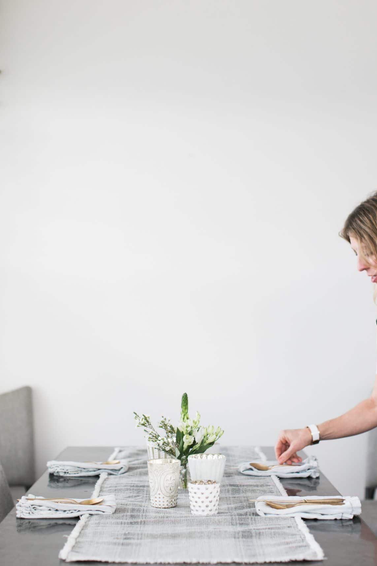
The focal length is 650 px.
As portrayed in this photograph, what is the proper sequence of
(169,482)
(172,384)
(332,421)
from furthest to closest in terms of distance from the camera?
(172,384), (332,421), (169,482)

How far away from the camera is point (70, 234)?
3.12 m

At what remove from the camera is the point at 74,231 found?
10.2ft

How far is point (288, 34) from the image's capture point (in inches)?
124

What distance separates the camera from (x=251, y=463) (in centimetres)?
196

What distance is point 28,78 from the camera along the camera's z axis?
10.3 feet

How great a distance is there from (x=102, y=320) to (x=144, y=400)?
432 mm

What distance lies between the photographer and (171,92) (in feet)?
10.3

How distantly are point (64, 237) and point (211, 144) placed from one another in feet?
2.73

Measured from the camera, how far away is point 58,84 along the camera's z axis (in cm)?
313

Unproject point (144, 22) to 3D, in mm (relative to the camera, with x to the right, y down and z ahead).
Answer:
(-212, -1253, 3142)

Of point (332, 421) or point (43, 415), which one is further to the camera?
point (43, 415)

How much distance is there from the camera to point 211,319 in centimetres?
311

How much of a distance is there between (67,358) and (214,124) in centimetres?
133

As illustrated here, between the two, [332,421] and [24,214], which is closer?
[332,421]

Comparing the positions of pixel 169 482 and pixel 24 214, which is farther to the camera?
pixel 24 214

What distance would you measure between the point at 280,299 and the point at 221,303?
0.93ft

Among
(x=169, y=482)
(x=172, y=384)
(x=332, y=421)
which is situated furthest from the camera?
(x=172, y=384)

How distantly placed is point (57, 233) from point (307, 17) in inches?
62.8

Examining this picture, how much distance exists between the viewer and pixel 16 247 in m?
3.12

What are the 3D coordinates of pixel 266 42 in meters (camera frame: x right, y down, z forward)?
(0.38, -1.16, 3.15)

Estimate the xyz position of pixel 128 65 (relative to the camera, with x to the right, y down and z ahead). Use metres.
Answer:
(-0.29, -1.05, 3.13)

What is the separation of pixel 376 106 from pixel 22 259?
1857 millimetres
